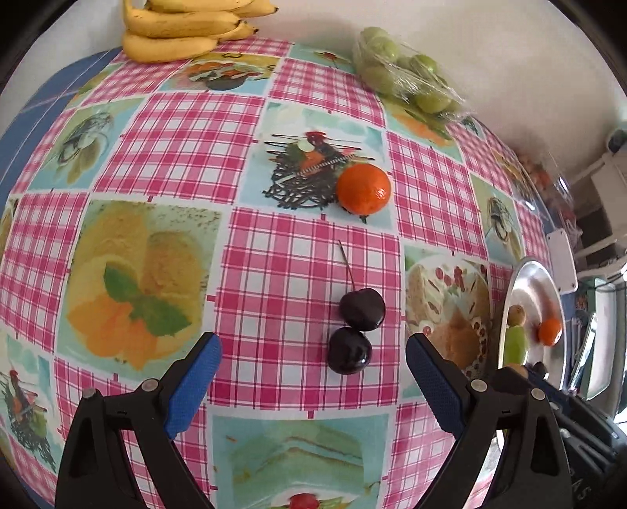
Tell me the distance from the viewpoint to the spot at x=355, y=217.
173 mm

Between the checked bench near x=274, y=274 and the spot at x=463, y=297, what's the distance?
163 mm

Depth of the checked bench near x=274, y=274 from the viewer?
145 mm

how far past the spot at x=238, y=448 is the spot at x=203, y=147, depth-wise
47 mm

